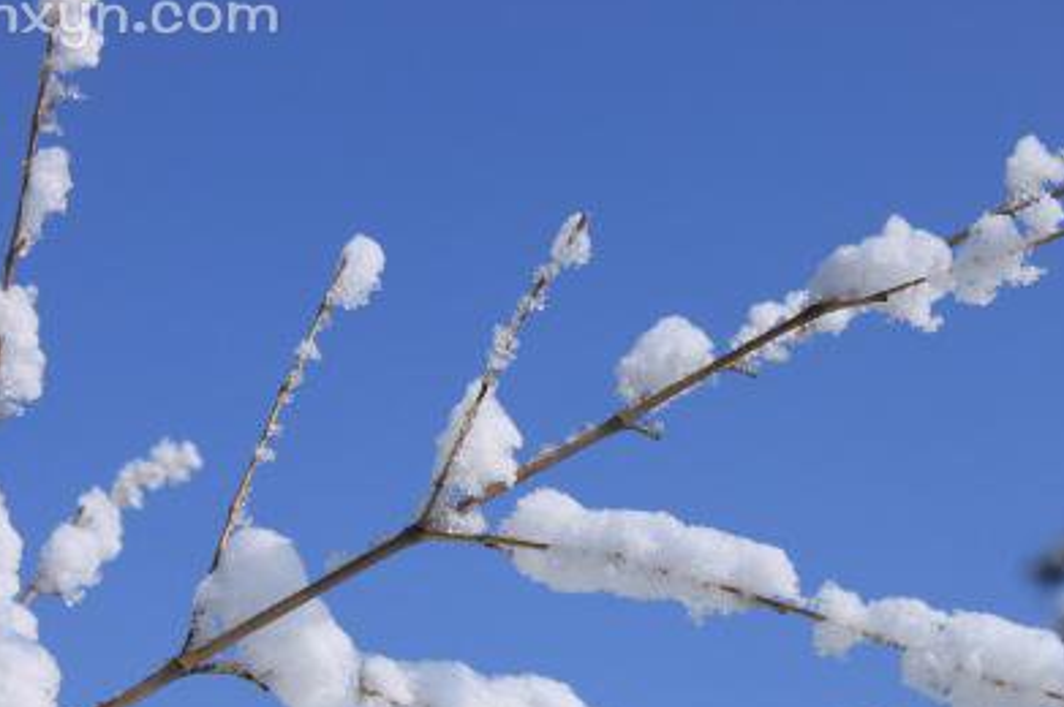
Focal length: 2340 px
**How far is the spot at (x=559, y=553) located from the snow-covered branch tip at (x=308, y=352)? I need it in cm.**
About 7.5 centimetres apart.

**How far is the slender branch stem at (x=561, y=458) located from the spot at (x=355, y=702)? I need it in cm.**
About 7.0 centimetres apart.

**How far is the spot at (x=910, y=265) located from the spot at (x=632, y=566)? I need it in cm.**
About 8.3 centimetres apart.

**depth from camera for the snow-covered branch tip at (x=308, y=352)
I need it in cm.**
Estimated at 50.5 centimetres.

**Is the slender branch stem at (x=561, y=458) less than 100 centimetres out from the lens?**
yep

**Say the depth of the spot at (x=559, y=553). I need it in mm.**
Estimated at 474 millimetres.

